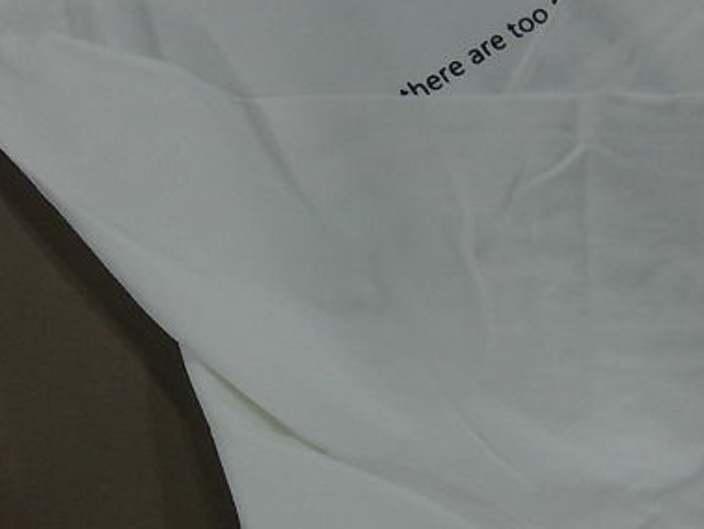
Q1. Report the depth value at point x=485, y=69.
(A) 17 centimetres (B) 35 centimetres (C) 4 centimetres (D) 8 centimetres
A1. (B) 35 centimetres

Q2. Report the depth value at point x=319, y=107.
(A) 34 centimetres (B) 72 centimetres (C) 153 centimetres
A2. (A) 34 centimetres

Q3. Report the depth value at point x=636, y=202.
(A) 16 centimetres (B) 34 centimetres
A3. (B) 34 centimetres

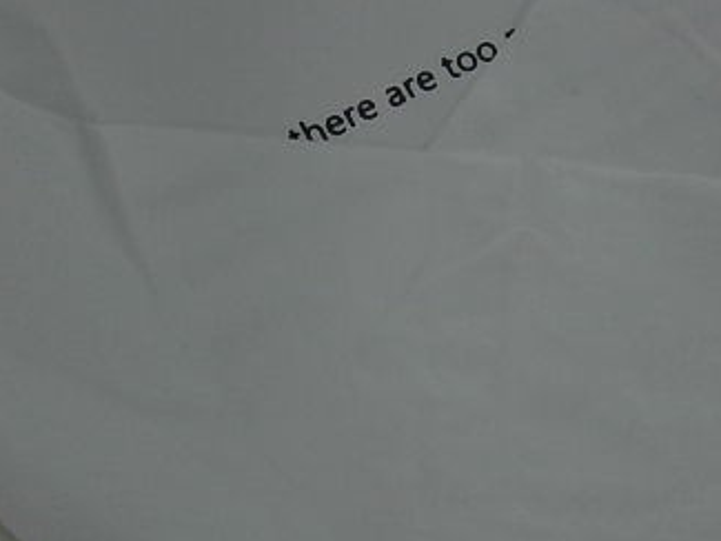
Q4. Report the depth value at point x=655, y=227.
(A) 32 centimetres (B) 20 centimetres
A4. (A) 32 centimetres

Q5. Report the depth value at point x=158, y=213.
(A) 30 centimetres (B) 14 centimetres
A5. (A) 30 centimetres

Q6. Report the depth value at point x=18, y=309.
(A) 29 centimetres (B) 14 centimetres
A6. (A) 29 centimetres

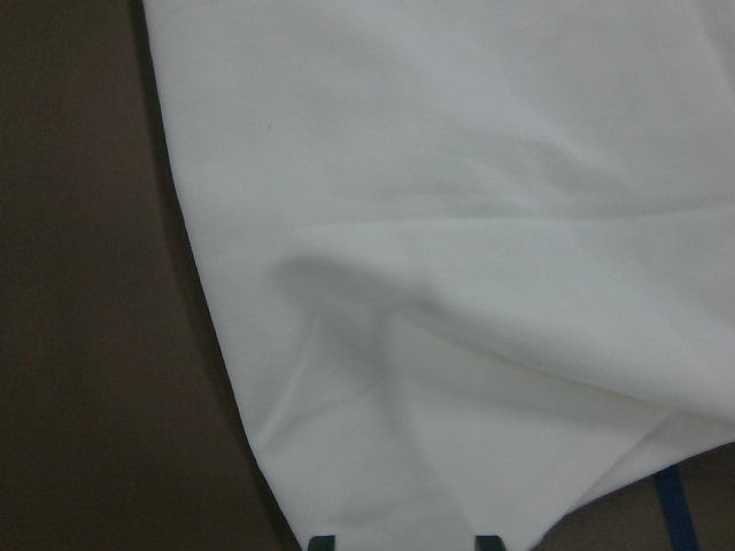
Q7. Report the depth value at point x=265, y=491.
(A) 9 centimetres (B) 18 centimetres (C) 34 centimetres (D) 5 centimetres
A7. (B) 18 centimetres

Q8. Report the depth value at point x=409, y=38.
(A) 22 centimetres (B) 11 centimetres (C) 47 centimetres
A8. (A) 22 centimetres

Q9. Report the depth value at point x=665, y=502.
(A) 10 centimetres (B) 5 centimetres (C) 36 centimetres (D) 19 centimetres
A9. (D) 19 centimetres

